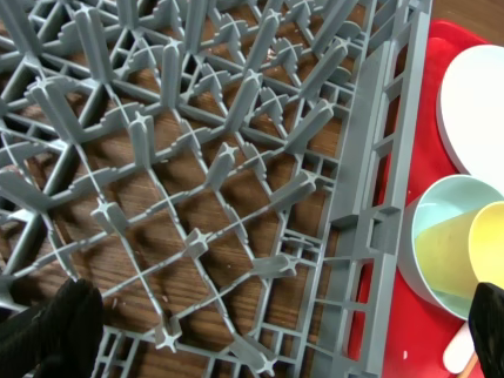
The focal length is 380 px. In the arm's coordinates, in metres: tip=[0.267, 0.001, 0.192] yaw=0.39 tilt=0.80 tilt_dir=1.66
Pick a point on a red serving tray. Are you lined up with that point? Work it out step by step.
Red serving tray: at (422, 330)
Spot straight below the gripper: (203, 292)
Offset right in the image ≈ 0.187 m
Offset up in the image ≈ -0.030 m
Image right, in the arm's axes = (cos(yaw), sin(yaw)) = (cos(0.39), sin(0.39)) = (0.925, 0.380)
Image up, in the arm's axes = (-sin(yaw), cos(yaw)) = (-0.380, 0.925)
Move = offset right · image right + offset up · image up = 0.187 · (0.925, 0.380) + (-0.030) · (-0.380, 0.925) = (0.184, 0.043) m
Goal = tip + move = (0.267, 0.001) + (0.184, 0.043) = (0.451, 0.044) m
Distance to move = √(0.184² + 0.043²) = 0.189 m
Lined up (within 0.02 m)? 0.189 ≥ 0.02, so no
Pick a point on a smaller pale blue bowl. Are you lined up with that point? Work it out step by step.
Smaller pale blue bowl: at (458, 195)
Spot straight below the gripper: (203, 292)
Offset right in the image ≈ 0.219 m
Offset up in the image ≈ 0.085 m
Image right, in the arm's axes = (cos(yaw), sin(yaw)) = (cos(0.39), sin(0.39)) = (0.925, 0.380)
Image up, in the arm's axes = (-sin(yaw), cos(yaw)) = (-0.380, 0.925)
Move = offset right · image right + offset up · image up = 0.219 · (0.925, 0.380) + 0.085 · (-0.380, 0.925) = (0.170, 0.162) m
Goal = tip + move = (0.267, 0.001) + (0.170, 0.162) = (0.437, 0.163) m
Distance to move = √(0.170² + 0.162²) = 0.235 m
Lined up (within 0.02 m)? 0.235 ≥ 0.02, so no
